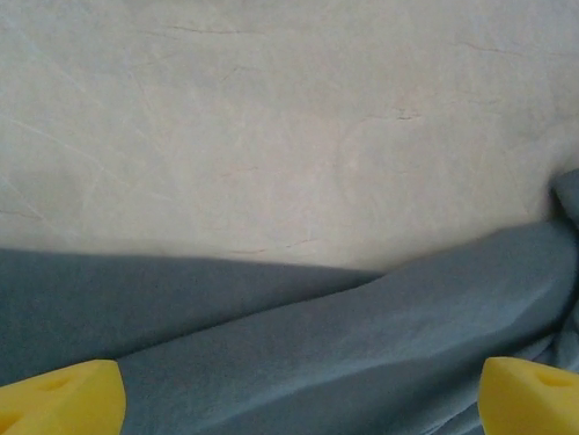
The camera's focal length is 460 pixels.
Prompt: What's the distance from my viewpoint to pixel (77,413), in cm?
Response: approx. 7.7 centimeters

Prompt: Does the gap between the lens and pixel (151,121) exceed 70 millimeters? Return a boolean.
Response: true

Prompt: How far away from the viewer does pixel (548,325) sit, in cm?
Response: approx. 25.6 centimeters

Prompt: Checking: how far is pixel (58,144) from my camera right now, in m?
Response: approx. 0.154 meters

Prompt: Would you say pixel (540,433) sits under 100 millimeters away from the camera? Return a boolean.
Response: true

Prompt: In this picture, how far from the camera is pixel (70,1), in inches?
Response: approx. 6.1 inches

